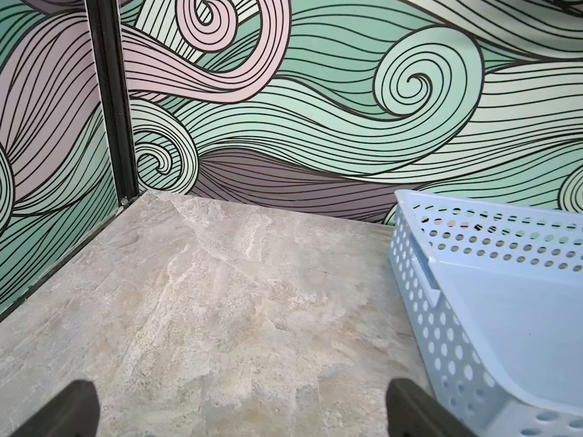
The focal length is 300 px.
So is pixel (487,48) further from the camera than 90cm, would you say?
no
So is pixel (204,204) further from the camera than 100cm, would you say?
no
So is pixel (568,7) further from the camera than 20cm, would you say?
yes
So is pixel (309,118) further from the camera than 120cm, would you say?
no
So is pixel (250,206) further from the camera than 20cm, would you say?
yes
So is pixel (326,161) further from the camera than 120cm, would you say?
no
